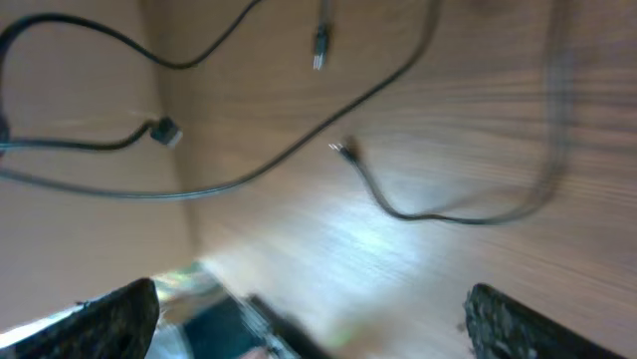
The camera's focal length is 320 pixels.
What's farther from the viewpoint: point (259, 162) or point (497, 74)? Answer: point (259, 162)
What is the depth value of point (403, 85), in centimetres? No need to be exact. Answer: 24
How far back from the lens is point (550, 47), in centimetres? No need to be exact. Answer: 16
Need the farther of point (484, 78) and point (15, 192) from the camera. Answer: point (15, 192)
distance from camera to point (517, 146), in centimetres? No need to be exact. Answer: 19
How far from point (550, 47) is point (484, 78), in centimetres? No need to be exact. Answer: 4
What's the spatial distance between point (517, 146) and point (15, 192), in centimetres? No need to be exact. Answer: 84
